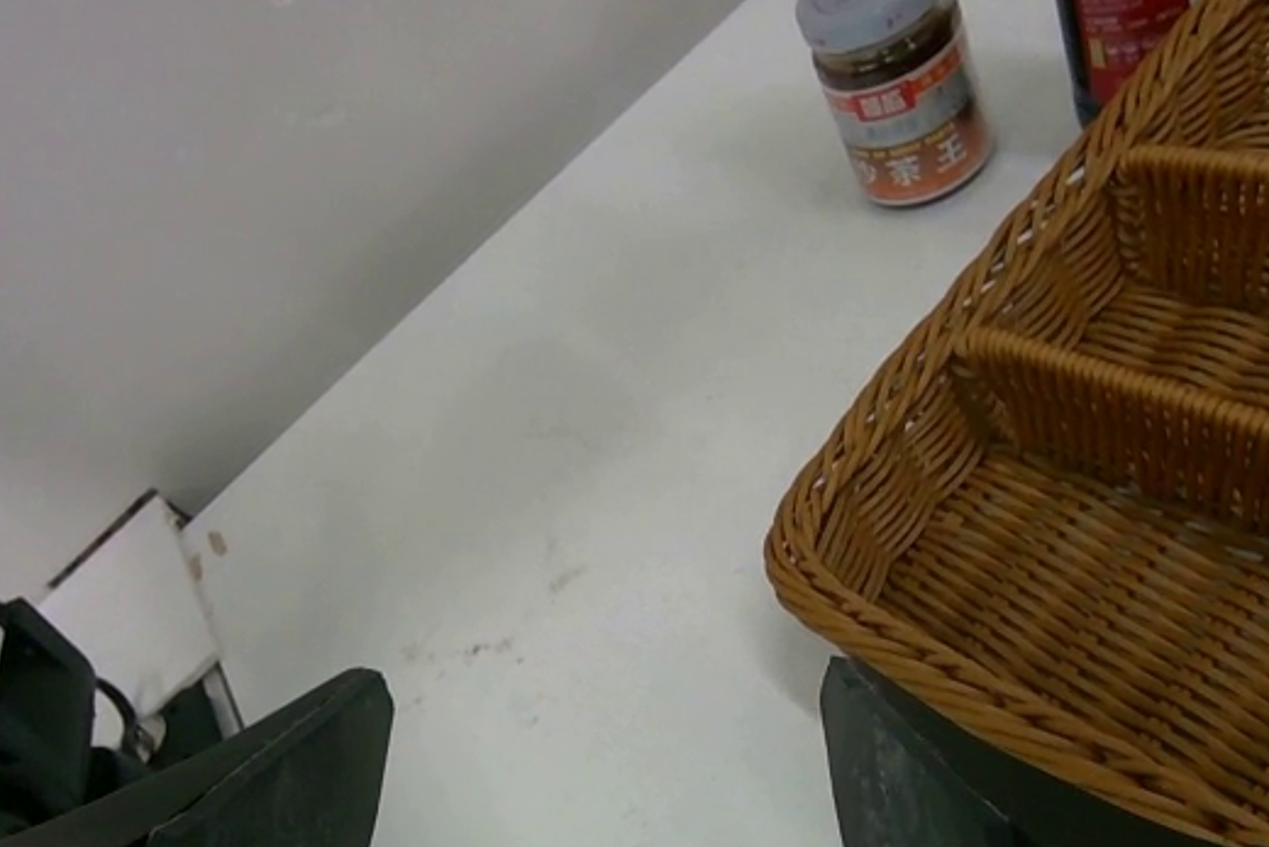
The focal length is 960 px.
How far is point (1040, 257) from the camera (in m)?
0.308
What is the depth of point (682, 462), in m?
0.420
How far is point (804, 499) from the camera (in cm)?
29.1
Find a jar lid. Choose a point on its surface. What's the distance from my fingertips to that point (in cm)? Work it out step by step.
Where the fingertips would meet: at (604, 685), depth ≈ 14.9 cm
Jar lid: at (852, 8), depth ≈ 37.5 cm
Forward = object depth − fingertip depth = 37.5 − 14.9 = 22.6 cm
Right of the fingertips ≈ 9.0 cm
Down from the fingertips ≈ -23.7 cm
Total distance = √(forward² + right² + down²) = √(22.6² + 9.0² + (-23.7)²) = 34.0 cm
